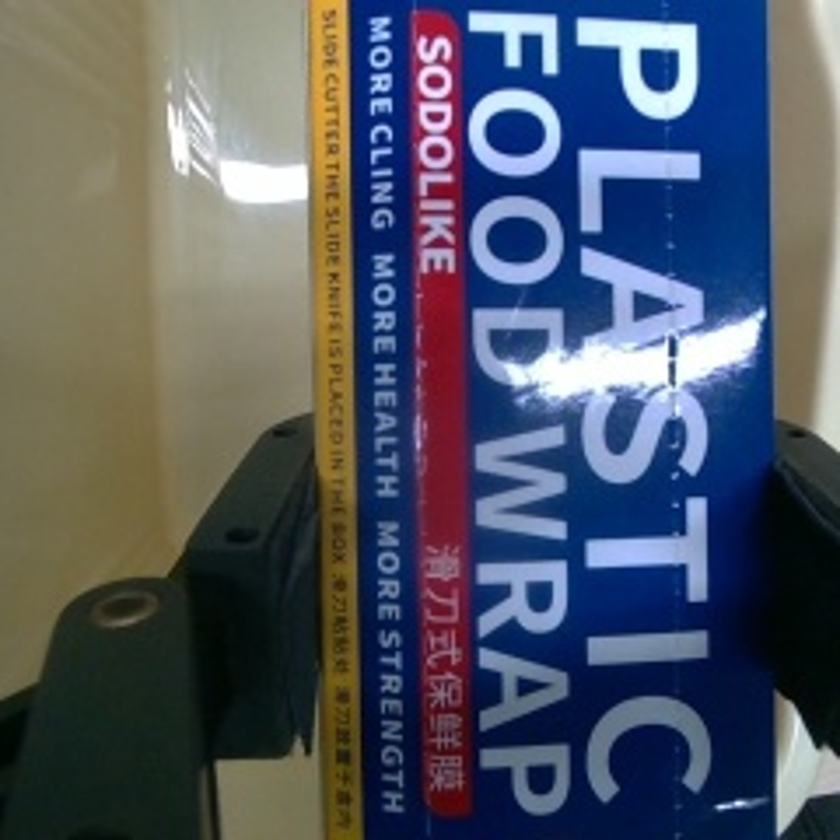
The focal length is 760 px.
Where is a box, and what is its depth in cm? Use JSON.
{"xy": [544, 411], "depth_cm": 8.3}
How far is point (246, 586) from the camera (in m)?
0.070
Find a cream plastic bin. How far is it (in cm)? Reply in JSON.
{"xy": [43, 148], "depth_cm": 16.8}
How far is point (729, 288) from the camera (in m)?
0.085
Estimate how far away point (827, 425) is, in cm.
13.8
